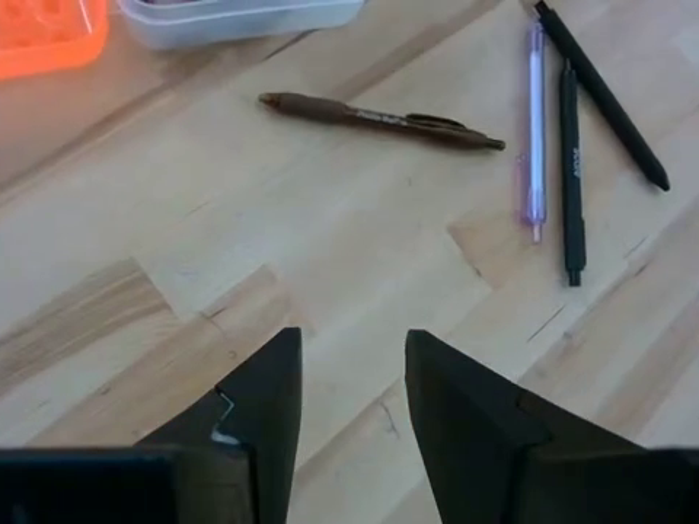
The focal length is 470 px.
**Where in the image do you see a brown pen, and how far from the camera (in centimeters)?**
<380, 120>, 26.8 cm

**At which pixel can you see a purple pen, and how far away, in centimeters?**
<535, 131>, 29.8 cm

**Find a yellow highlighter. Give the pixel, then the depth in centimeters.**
Can't see any yellow highlighter.

